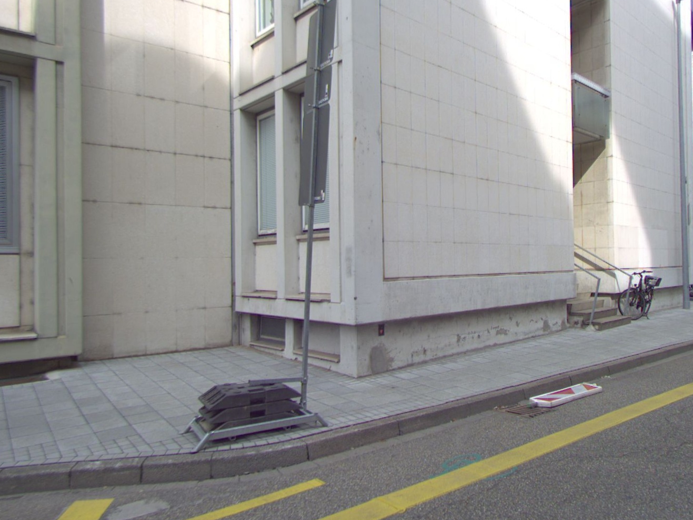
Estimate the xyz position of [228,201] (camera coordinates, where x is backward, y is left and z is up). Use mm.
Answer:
(-8900, 1967, 950)

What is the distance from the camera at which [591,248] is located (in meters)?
11.9

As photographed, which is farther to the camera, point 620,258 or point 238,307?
point 620,258

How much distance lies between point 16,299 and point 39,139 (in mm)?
2016

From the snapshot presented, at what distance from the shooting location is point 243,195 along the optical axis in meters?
8.75

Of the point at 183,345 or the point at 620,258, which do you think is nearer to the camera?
the point at 183,345

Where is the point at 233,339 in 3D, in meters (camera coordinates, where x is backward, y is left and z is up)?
(-8.93, 1.88, -1.28)

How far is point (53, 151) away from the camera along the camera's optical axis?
7.02 metres

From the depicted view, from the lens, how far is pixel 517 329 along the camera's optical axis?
9.05 meters

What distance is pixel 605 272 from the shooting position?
38.5ft

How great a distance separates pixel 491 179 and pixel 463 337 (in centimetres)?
250

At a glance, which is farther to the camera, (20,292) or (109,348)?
(109,348)

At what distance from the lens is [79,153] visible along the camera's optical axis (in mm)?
7181

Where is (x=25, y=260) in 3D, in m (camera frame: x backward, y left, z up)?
(-7.16, 4.22, 0.00)

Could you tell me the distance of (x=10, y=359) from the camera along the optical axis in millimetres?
6738

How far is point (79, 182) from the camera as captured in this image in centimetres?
717

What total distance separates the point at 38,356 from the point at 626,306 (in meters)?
11.7

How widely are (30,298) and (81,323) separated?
0.75 metres

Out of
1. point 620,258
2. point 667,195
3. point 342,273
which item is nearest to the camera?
point 342,273

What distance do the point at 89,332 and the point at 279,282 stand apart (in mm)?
2776

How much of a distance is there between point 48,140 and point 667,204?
46.6 feet

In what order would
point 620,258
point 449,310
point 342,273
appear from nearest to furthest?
point 342,273
point 449,310
point 620,258

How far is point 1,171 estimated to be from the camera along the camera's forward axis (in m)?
7.09
